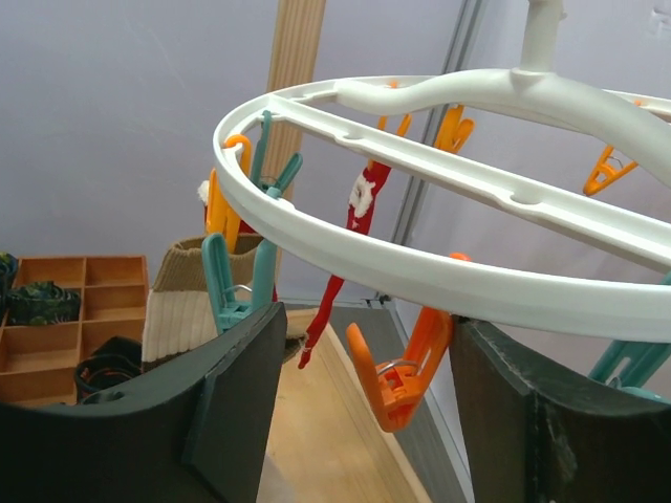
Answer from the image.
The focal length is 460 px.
lateral delta fingertips to the teal clip at (645, 355)
No need to be exact. Don't use digits.
=> Right eight centimetres
